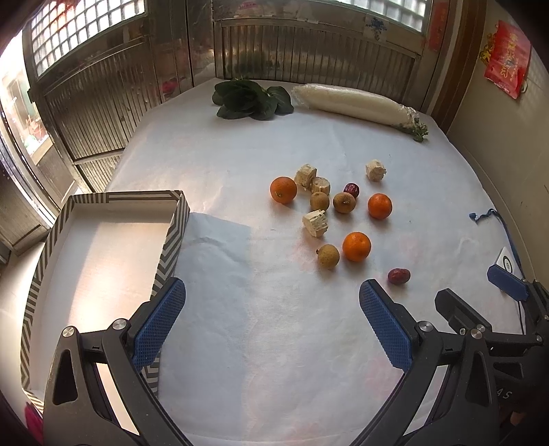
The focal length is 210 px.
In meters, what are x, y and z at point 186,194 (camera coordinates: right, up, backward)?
(-0.115, 0.041, -0.268)

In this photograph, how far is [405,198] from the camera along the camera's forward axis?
281 mm

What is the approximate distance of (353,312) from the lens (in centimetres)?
18.7

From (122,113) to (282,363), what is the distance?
2.837 feet

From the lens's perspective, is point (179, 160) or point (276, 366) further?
point (179, 160)

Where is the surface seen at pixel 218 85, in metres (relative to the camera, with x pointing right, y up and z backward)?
(-0.107, 0.277, -0.348)

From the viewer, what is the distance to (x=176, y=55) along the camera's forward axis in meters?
0.42

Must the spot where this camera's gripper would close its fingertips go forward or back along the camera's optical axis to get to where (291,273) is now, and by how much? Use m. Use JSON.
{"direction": "forward", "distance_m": 0.081}

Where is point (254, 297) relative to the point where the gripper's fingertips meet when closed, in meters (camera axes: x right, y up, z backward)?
(-0.017, -0.036, -0.065)

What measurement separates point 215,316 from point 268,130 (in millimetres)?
319

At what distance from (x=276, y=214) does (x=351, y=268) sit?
0.354ft

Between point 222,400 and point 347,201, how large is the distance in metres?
0.25

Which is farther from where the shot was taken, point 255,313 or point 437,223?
point 437,223

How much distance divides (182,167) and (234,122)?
0.497ft

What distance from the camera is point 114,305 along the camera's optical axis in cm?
17.3

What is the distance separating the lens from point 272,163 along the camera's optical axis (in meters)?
0.31

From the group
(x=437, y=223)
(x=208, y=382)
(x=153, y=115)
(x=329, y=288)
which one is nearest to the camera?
(x=208, y=382)

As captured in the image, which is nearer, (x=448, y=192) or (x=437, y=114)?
(x=448, y=192)

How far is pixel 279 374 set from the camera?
15.3 centimetres

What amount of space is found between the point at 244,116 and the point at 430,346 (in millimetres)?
447

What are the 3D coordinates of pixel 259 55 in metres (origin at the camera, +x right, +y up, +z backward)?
(-0.035, 0.483, -0.465)

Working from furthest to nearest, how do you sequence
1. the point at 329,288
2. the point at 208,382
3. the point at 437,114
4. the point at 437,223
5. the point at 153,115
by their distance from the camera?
the point at 437,114 → the point at 153,115 → the point at 437,223 → the point at 329,288 → the point at 208,382

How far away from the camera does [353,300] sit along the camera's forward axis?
0.20 metres

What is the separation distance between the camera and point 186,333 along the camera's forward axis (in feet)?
0.56

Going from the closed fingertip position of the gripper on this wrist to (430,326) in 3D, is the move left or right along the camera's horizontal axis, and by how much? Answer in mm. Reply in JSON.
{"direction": "right", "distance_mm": 65}

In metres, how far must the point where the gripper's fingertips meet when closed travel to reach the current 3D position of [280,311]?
0.08

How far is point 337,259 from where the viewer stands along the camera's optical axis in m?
0.20
